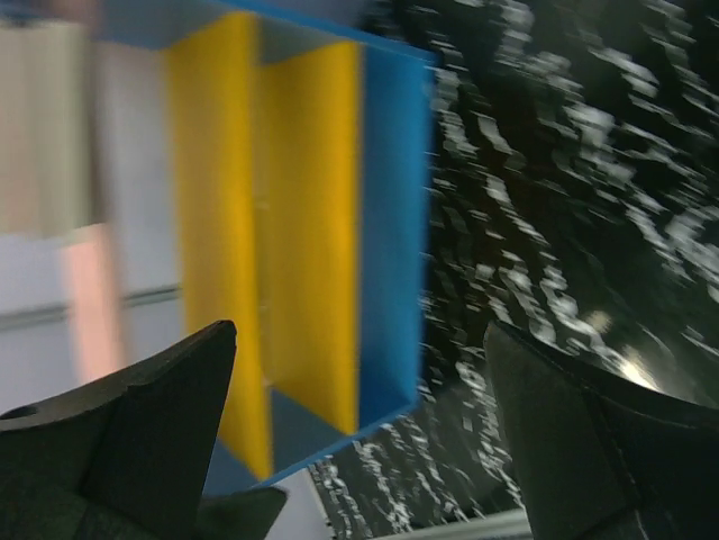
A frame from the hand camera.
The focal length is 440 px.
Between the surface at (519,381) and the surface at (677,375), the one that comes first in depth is the surface at (519,381).
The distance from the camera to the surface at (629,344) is 45.2 cm.
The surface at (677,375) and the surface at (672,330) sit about 4.5 cm from each other.
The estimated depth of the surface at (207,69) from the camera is 44.6 cm.
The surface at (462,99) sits 55.2 cm from the camera.
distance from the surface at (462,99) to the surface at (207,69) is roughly 30.3 cm
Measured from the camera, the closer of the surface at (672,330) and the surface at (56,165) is the surface at (56,165).
